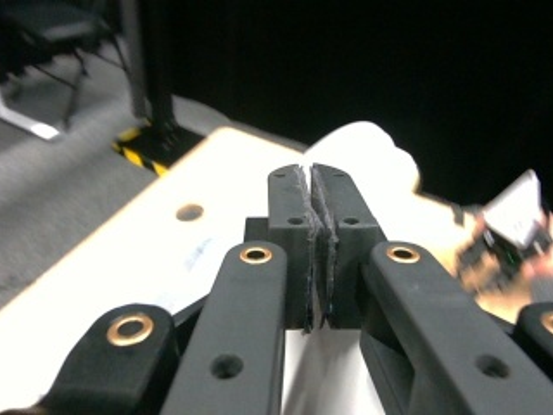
Operator: Give me the depth of the point at (306,241).
A: 0.03 meters B: 0.05 meters C: 0.08 meters D: 0.15 meters
Robot: C: 0.08 meters
Operator: Give me the depth of the point at (493,159).
A: 0.60 meters B: 1.23 meters
Robot: B: 1.23 meters
Operator: Give me the depth of the point at (69,242).
A: 0.92 meters B: 0.63 meters C: 0.43 meters D: 1.35 meters
Robot: D: 1.35 meters
Operator: Give me the depth of the point at (52,76).
A: 4.47 meters B: 2.14 meters
Robot: B: 2.14 meters
Operator: Give me the depth of the point at (66,268).
A: 0.96 meters B: 1.89 meters C: 0.49 meters D: 3.71 meters
Robot: C: 0.49 meters
Operator: Give me the depth of the point at (507,151).
A: 0.63 meters B: 1.20 meters
Robot: B: 1.20 meters
